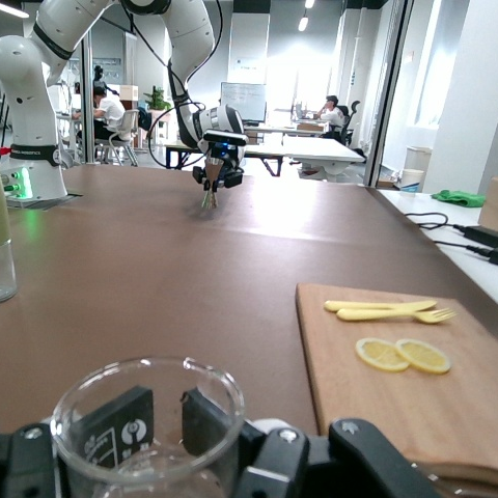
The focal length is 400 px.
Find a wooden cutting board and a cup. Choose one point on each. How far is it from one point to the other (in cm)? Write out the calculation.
Wooden cutting board: pixel (458, 422), depth ≈ 36.2 cm
Cup: pixel (148, 425), depth ≈ 13.6 cm
Offset across the image ≈ 27.1 cm
Depth offset = 36.2 − 13.6 = 22.6 cm
Distance = √(offset across the image² + depth offset²) = √(27.1² + 22.6²) = 35.3 cm
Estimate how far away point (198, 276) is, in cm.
68.1
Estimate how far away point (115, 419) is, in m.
0.13
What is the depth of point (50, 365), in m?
0.44
